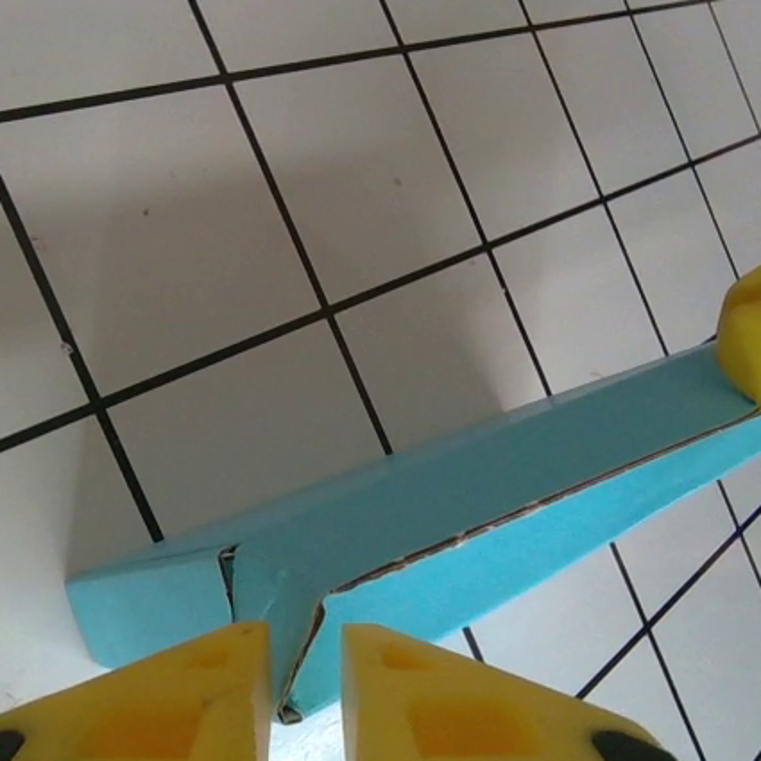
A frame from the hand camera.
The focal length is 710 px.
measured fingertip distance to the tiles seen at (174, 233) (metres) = 0.19
